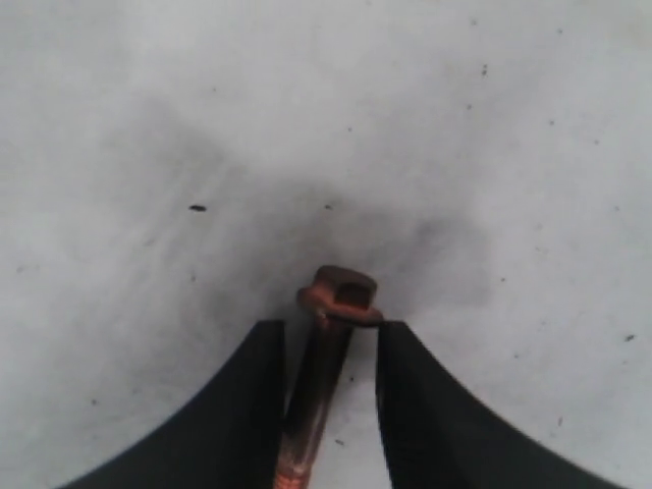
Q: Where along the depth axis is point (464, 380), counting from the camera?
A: approx. 13.4 centimetres
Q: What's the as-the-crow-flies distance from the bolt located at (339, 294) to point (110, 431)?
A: approx. 5.8 centimetres
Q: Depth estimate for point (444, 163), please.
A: approx. 12.5 centimetres
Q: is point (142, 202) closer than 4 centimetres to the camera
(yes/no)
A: no
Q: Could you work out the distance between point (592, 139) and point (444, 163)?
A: approx. 4.4 centimetres
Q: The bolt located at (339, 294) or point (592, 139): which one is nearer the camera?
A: the bolt located at (339, 294)
